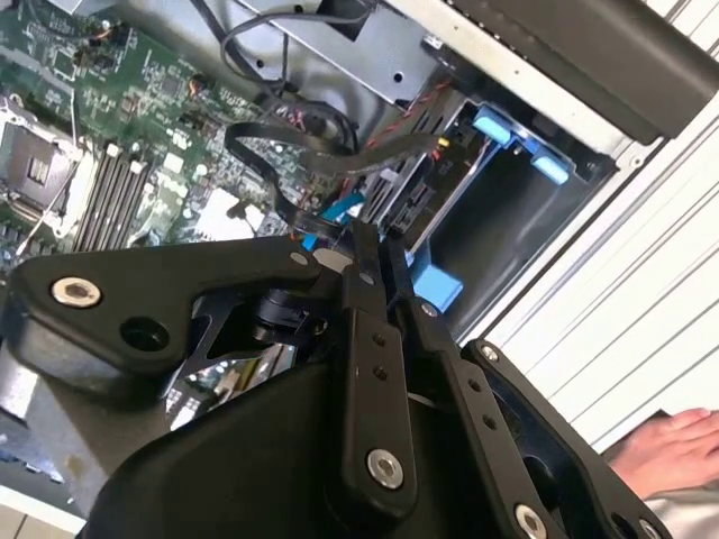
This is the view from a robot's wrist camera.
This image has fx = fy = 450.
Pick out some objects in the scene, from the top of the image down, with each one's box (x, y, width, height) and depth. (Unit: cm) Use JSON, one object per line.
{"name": "green motherboard", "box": [0, 0, 330, 265], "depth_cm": 33.0}
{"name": "black cable", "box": [190, 0, 94, 93], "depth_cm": 30.7}
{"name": "black cable", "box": [220, 9, 151, 67], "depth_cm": 22.8}
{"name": "black cable", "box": [282, 100, 78, 53], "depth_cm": 33.1}

